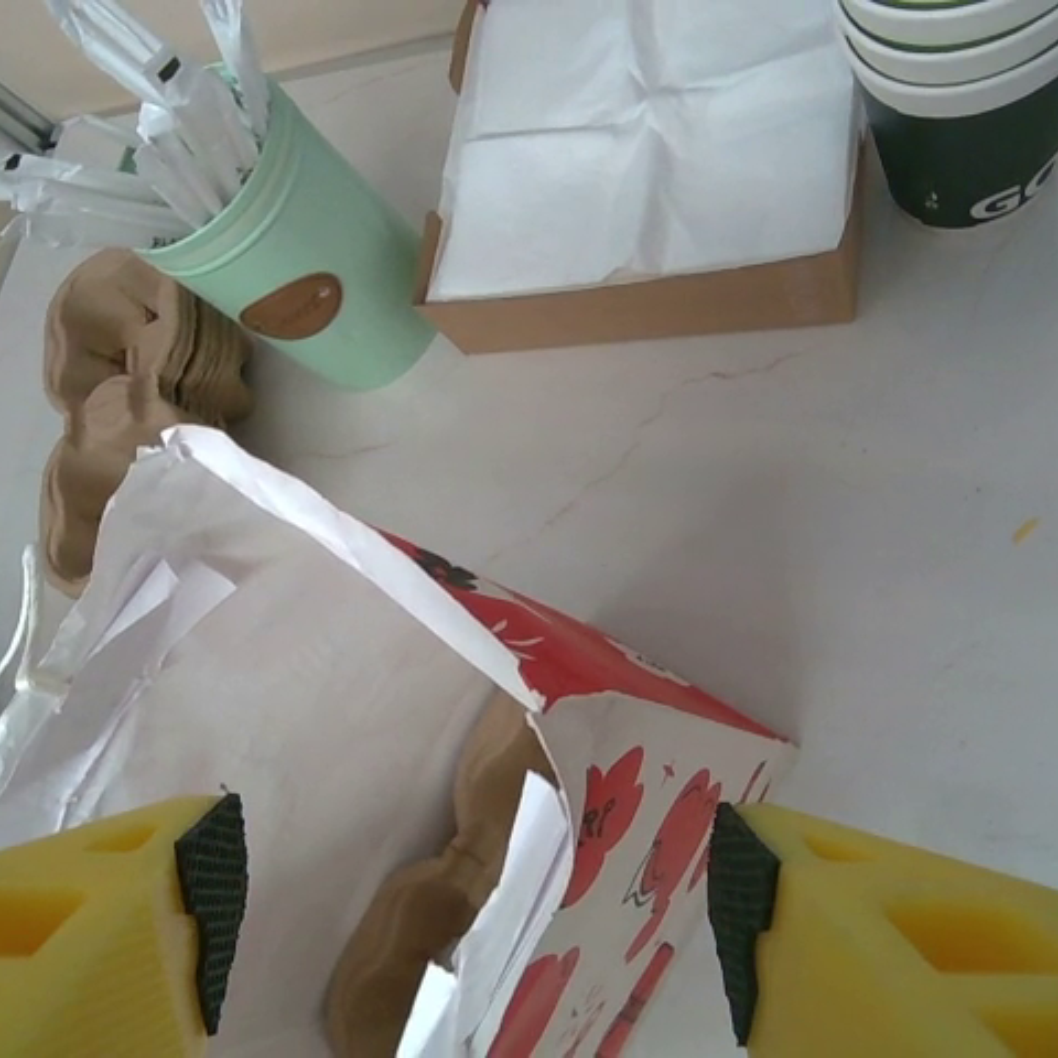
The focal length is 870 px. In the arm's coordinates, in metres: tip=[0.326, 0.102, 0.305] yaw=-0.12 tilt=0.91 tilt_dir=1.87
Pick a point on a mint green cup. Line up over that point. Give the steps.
Mint green cup: pixel (305, 258)
Where the gripper would land: (814, 836)
Offset right in the picture ≈ -0.190 m
Offset up in the picture ≈ 0.262 m
Picture right, in the arm's axes = (cos(yaw), sin(yaw)) = (cos(-0.12), sin(-0.12)) = (0.993, -0.120)
Picture up, in the arm's axes = (-sin(yaw), cos(yaw)) = (0.120, 0.993)
Move = offset right × picture right + offset up × picture up = -0.190 × (0.993, -0.120) + 0.262 × (0.120, 0.993) = (-0.157, 0.283) m
Goal = tip + move = (0.326, 0.102) + (-0.157, 0.283) = (0.169, 0.385) m
Distance to move = √((-0.157)² + 0.283²) = 0.324 m
Lined up before the move (within 0.02 m)? 0.324 ≥ 0.02, so no
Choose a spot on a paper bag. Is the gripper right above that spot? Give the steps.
Paper bag: pixel (265, 649)
Where the gripper would land: (814, 836)
Offset right in the picture ≈ -0.135 m
Offset up in the picture ≈ 0.054 m
Picture right, in the arm's axes = (cos(yaw), sin(yaw)) = (cos(-0.12), sin(-0.12)) = (0.993, -0.120)
Picture up, in the arm's axes = (-sin(yaw), cos(yaw)) = (0.120, 0.993)
Move = offset right × picture right + offset up × picture up = -0.135 × (0.993, -0.120) + 0.054 × (0.120, 0.993) = (-0.128, 0.070) m
Goal = tip + move = (0.326, 0.102) + (-0.128, 0.070) = (0.198, 0.172) m
Distance to move = √((-0.128)² + 0.070²) = 0.146 m
Lined up (within 0.02 m)? 0.146 ≥ 0.02, so no
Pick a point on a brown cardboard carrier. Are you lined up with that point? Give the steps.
Brown cardboard carrier: pixel (805, 292)
Where the gripper would land: (814, 836)
Offset right in the picture ≈ 0.026 m
Offset up in the picture ≈ 0.223 m
Picture right, in the arm's axes = (cos(yaw), sin(yaw)) = (cos(-0.12), sin(-0.12)) = (0.993, -0.120)
Picture up, in the arm's axes = (-sin(yaw), cos(yaw)) = (0.120, 0.993)
Move = offset right × picture right + offset up × picture up = 0.026 × (0.993, -0.120) + 0.223 × (0.120, 0.993) = (0.053, 0.218) m
Goal = tip + move = (0.326, 0.102) + (0.053, 0.218) = (0.379, 0.320) m
Distance to move = √(0.053² + 0.218²) = 0.224 m
Lined up (within 0.02 m)? 0.224 ≥ 0.02, so no
